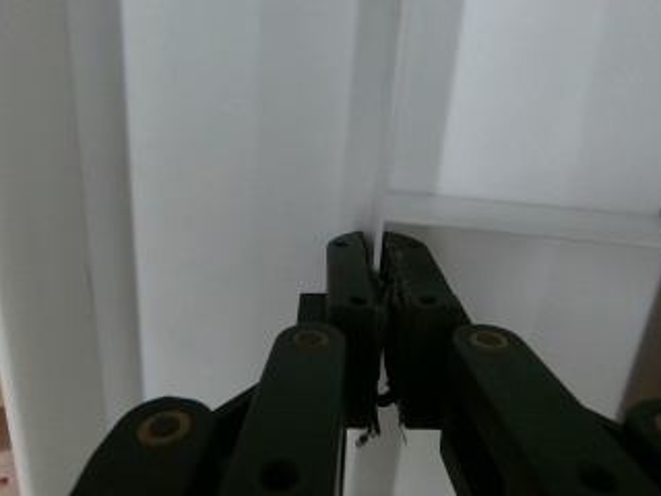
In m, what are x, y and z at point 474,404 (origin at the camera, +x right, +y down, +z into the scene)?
(0.020, 0.022, 0.062)

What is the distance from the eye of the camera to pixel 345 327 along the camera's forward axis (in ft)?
0.251

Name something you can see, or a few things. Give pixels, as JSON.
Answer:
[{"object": "white divider", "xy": [385, 156]}]

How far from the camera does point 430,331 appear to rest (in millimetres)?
75

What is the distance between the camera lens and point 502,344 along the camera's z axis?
0.227 feet

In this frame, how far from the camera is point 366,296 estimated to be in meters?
0.079

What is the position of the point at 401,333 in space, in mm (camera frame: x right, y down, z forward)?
(13, 15, 79)

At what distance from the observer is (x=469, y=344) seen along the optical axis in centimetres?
6.8

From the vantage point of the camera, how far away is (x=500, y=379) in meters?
0.061

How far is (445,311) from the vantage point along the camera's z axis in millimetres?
75

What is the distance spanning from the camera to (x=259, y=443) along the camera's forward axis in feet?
0.167

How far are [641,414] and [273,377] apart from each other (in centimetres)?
4.8

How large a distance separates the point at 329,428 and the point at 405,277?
3.7cm
